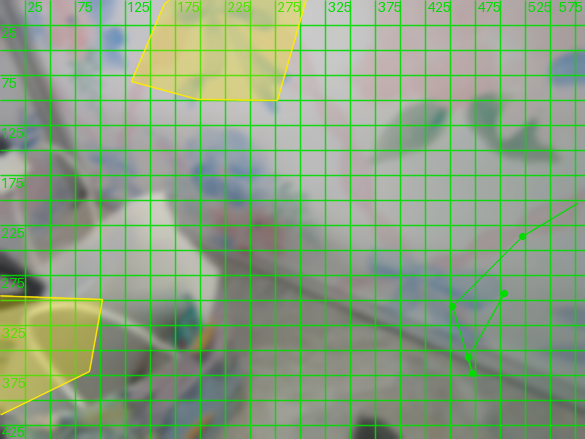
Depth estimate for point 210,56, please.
46.3 cm
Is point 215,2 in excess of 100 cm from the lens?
No
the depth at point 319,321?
56.4 cm
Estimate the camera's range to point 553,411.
51.7 cm
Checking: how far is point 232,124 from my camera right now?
51.5 cm
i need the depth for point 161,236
33.4 cm
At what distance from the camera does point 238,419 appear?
45.2 cm
